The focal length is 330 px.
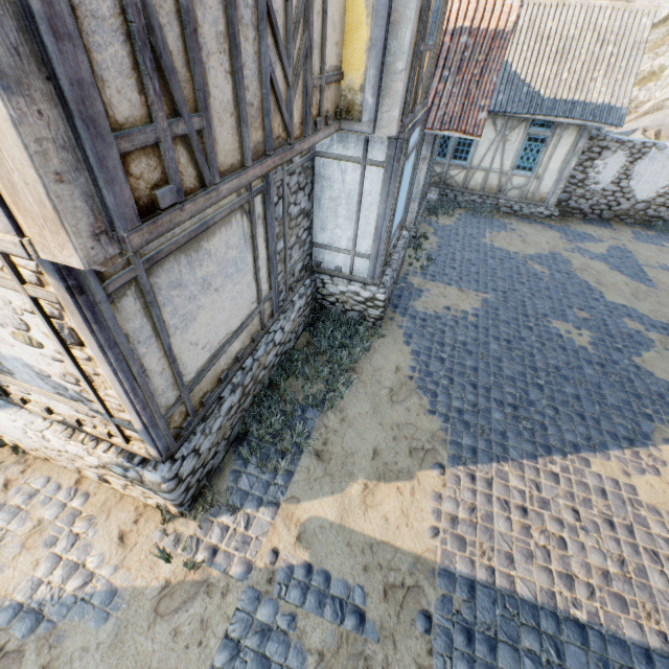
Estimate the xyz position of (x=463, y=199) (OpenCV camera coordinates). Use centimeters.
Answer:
(552, -579, 1430)

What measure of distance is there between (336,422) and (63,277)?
14.8ft

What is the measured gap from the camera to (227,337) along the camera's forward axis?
4816 millimetres

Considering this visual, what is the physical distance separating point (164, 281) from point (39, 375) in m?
1.96

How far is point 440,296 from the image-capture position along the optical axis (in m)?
9.09

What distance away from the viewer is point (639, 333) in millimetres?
8453

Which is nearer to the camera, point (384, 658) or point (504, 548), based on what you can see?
point (384, 658)

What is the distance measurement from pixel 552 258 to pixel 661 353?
4443mm

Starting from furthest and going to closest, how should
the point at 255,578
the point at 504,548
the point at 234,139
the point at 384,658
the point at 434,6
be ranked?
the point at 434,6
the point at 504,548
the point at 255,578
the point at 384,658
the point at 234,139

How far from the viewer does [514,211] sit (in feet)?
45.8

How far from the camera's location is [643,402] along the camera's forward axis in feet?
22.2

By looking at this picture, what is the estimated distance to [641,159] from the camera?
12547 millimetres

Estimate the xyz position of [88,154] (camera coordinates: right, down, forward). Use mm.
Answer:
(-1271, -931, 1728)

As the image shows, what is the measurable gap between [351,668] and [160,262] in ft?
15.5

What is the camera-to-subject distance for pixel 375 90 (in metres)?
4.71

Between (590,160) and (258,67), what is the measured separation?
14.8 metres

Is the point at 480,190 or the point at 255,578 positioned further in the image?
the point at 480,190

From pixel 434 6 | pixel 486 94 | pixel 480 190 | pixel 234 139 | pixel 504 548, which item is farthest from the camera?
pixel 480 190

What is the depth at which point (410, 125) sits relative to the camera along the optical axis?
19.3 ft

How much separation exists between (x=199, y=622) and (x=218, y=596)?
0.96ft

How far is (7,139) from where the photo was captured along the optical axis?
151cm

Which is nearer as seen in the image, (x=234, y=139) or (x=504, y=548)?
(x=234, y=139)

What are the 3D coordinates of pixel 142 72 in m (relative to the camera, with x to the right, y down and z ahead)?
(-1.08, -1.48, 1.89)
